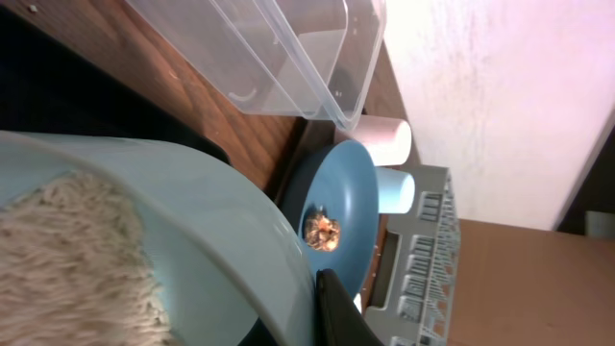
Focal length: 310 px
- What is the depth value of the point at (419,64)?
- 22.1 in
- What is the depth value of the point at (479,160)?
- 30.7 in
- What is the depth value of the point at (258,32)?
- 6.4 in
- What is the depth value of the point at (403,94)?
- 25.3 in
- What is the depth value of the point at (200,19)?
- 6.8 in
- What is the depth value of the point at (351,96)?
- 9.4 in
